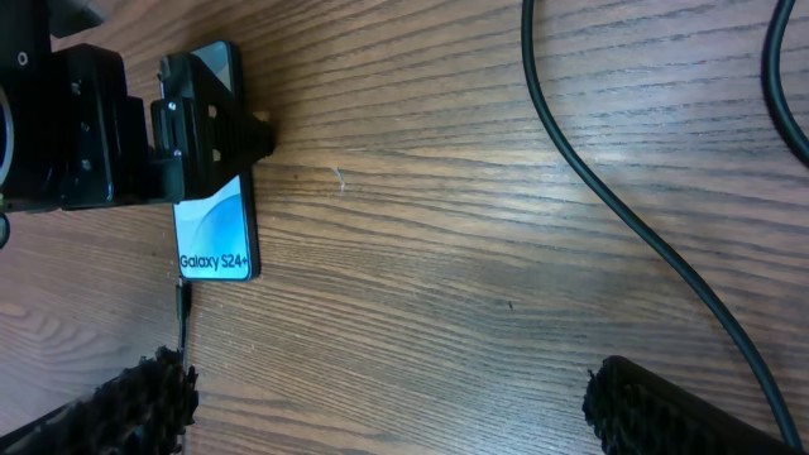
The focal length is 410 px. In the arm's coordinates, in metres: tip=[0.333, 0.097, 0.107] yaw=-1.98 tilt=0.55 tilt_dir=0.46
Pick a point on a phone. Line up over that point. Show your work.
Phone: at (215, 220)
Going straight down, the gripper lands at: (503, 279)
Offset right in the picture ≈ -0.190 m
Offset up in the picture ≈ 0.022 m
Picture right, in the arm's axes = (cos(yaw), sin(yaw)) = (cos(-1.98), sin(-1.98)) = (-0.398, -0.917)
Picture up, in the arm's axes = (-sin(yaw), cos(yaw)) = (0.917, -0.398)
Move = offset right × picture right + offset up × picture up = -0.190 × (-0.398, -0.917) + 0.022 × (0.917, -0.398) = (0.096, 0.165) m
New position = tip + move = (0.333, 0.097) + (0.096, 0.165) = (0.429, 0.262) m
Distance to move = √(0.096² + 0.165²) = 0.191 m
Lined up before moving (within 0.02 m)? 0.191 ≥ 0.02, so no
